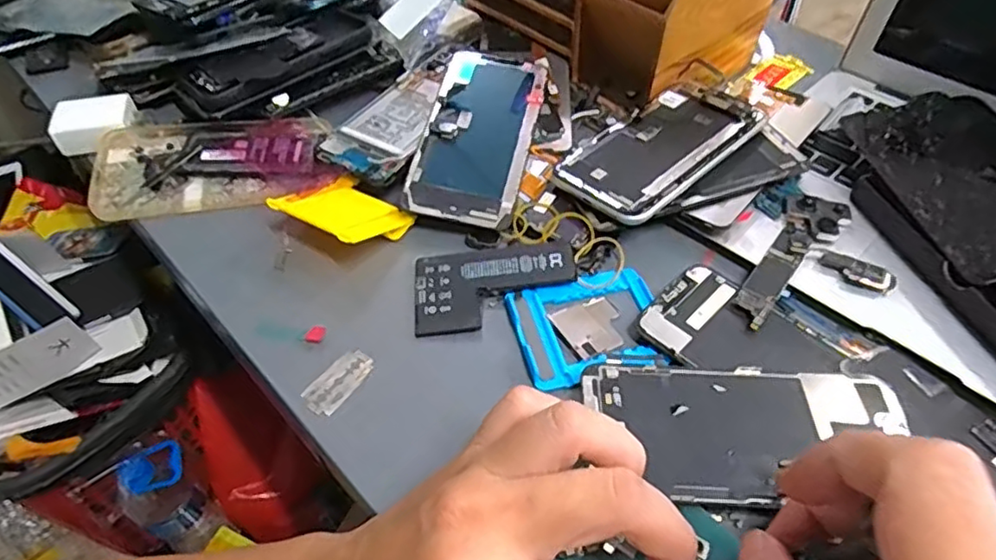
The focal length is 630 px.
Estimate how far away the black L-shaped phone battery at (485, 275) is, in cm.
37.4
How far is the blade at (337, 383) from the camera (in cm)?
34.0
